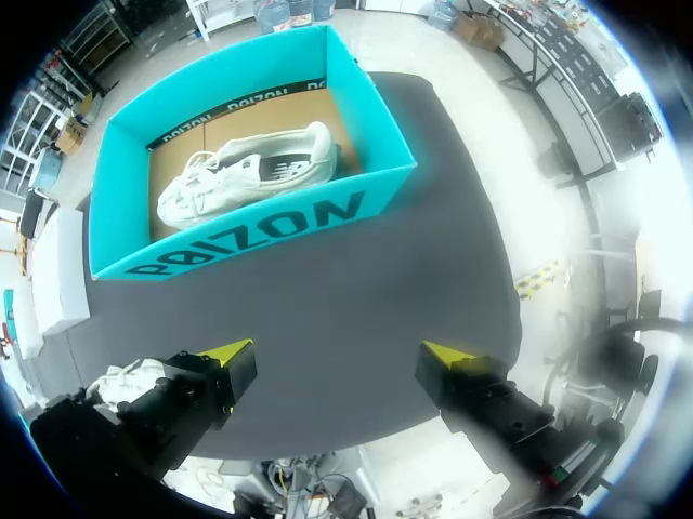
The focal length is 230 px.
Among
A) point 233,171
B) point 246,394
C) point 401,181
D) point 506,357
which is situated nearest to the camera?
point 401,181

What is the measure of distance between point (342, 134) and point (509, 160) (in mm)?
1607

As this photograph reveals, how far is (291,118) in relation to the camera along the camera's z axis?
0.339 metres

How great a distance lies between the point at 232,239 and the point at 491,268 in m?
0.406

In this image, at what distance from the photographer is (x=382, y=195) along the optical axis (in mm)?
243

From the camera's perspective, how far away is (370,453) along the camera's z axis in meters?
1.015

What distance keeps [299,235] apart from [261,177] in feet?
0.323

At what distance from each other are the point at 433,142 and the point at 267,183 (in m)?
0.308

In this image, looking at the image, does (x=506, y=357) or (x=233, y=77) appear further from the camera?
(x=506, y=357)

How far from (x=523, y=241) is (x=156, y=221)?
1797 mm

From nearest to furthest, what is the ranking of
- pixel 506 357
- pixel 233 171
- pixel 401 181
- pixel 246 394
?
pixel 401 181
pixel 233 171
pixel 246 394
pixel 506 357

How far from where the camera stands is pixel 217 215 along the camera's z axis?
0.273m

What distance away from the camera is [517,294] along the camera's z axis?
0.345 metres

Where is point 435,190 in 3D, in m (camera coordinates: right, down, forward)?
(0.161, -0.117, 0.347)

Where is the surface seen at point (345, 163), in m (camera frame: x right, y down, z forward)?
(0.010, -0.152, 0.335)

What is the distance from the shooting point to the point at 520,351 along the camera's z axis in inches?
43.91

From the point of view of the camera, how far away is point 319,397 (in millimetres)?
315

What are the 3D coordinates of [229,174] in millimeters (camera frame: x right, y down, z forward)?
(-131, -102, 234)

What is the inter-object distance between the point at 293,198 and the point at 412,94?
0.392 metres

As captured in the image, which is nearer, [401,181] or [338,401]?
[401,181]

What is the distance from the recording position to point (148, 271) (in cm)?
23.1

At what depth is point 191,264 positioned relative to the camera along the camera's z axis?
0.278 meters

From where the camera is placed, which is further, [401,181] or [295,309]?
[295,309]
